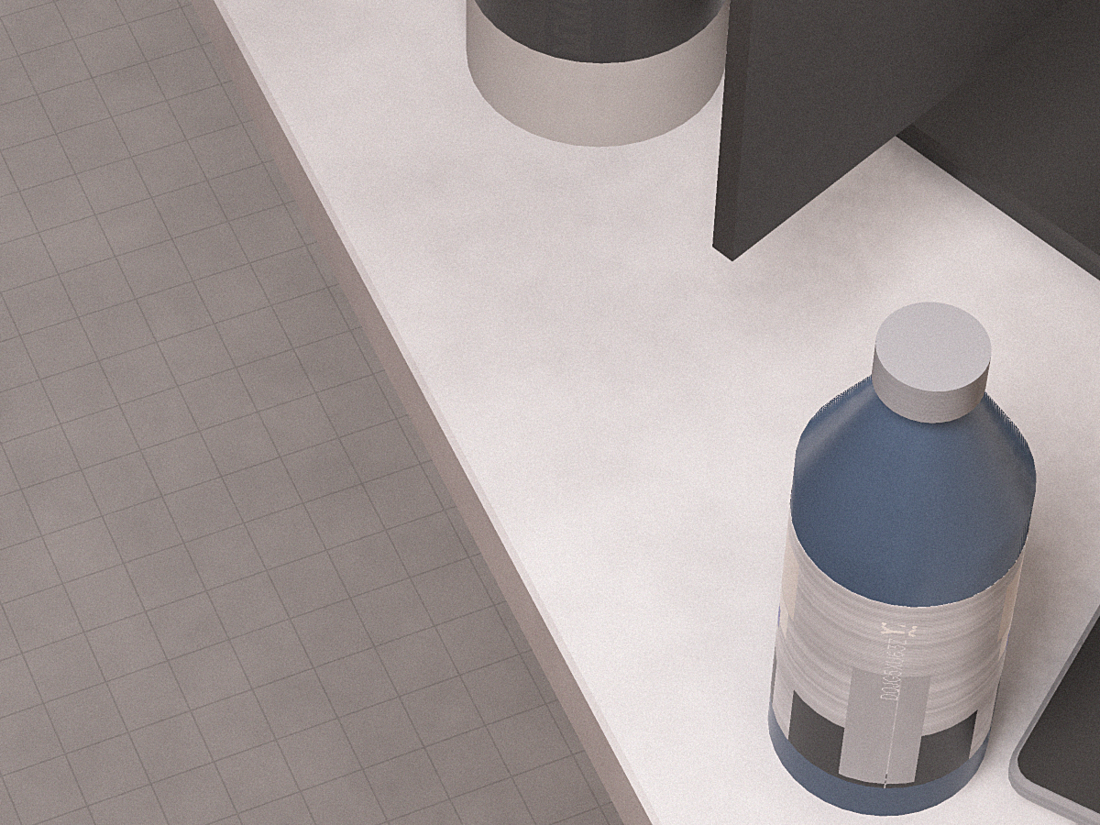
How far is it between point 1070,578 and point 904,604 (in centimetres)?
15.0

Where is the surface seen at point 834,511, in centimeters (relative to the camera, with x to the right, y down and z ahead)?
(7.5, 2.6, 101.0)

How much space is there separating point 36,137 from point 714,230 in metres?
1.214

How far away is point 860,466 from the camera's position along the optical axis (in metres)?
1.002

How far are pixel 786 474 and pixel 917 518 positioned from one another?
179 mm

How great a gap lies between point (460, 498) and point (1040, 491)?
0.592 ft

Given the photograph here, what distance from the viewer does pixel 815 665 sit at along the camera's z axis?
1.059 metres

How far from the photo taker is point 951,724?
1.071 meters

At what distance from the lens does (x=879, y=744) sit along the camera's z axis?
107.2 cm

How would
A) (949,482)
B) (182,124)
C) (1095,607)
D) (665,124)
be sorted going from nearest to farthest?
(949,482) < (1095,607) < (665,124) < (182,124)

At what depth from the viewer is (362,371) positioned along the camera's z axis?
2.146 meters

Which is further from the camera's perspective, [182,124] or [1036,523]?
[182,124]

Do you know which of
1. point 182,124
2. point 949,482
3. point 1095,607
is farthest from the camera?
point 182,124

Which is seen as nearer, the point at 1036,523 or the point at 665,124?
the point at 1036,523

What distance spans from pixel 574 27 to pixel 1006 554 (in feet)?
0.923

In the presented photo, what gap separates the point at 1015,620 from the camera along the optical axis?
114.5cm

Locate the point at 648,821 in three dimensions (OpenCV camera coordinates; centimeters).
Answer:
(2.9, 11.9, 110.3)

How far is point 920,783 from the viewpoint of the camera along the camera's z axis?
42.89 inches

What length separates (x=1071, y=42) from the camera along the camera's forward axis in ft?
4.201

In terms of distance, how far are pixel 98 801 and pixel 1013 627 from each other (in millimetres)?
914

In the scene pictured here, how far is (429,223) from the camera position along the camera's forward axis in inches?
48.81

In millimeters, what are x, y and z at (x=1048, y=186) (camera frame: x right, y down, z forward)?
(162, -74, 1240)

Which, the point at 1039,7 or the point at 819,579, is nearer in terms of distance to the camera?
the point at 819,579
